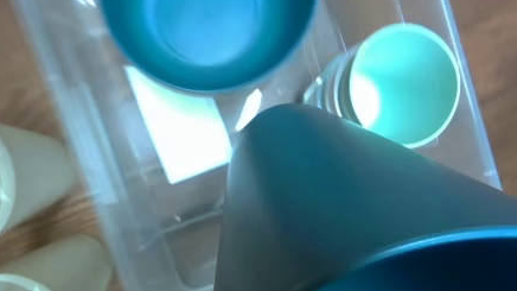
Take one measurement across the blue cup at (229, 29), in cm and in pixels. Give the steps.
True size ≈ 15.5 cm
Opposite edges: (110, 29), (306, 29)
Size in pixels = 306 - 110 = 196 px
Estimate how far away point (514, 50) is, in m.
0.405
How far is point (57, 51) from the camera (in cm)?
26.8
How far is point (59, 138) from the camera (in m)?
0.389
